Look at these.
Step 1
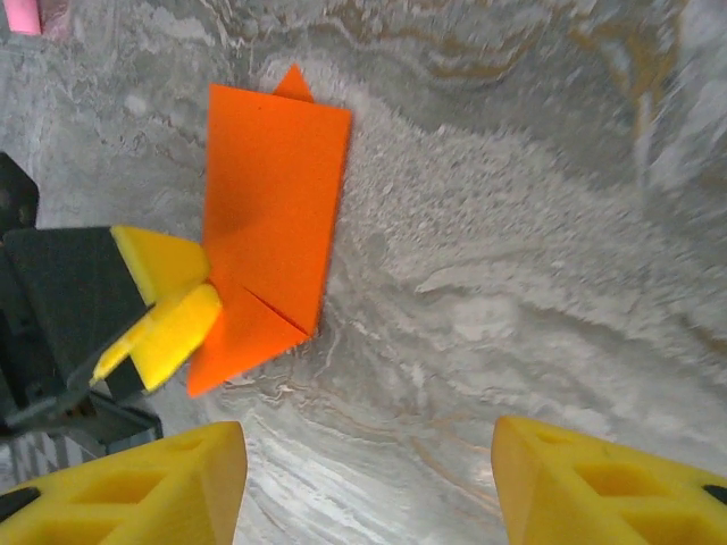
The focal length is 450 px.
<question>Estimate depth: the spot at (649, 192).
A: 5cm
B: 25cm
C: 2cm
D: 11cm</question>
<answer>D: 11cm</answer>
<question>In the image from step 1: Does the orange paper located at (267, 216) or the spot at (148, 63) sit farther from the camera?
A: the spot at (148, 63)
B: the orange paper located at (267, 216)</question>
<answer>A: the spot at (148, 63)</answer>
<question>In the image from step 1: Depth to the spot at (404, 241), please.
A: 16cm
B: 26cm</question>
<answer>A: 16cm</answer>
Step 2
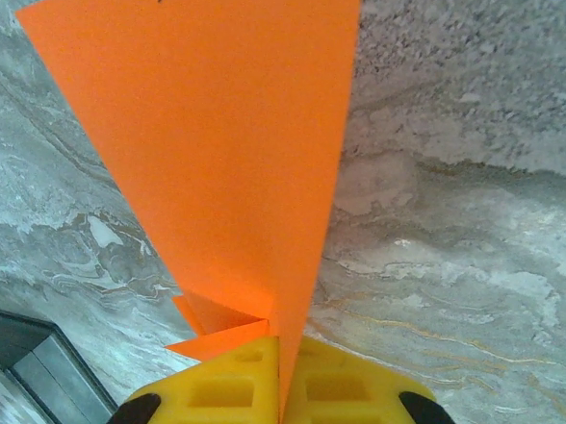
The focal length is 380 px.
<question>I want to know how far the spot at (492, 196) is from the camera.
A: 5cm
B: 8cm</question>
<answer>B: 8cm</answer>
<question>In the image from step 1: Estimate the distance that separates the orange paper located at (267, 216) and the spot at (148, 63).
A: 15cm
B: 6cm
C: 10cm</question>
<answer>A: 15cm</answer>
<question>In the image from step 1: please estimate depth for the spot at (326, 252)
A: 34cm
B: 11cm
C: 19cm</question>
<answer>C: 19cm</answer>
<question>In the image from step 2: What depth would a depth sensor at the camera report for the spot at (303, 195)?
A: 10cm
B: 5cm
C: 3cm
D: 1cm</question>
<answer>A: 10cm</answer>
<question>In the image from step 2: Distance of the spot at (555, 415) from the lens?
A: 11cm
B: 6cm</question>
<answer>A: 11cm</answer>
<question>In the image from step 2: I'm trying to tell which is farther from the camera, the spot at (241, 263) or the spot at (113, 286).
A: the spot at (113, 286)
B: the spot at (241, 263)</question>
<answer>A: the spot at (113, 286)</answer>
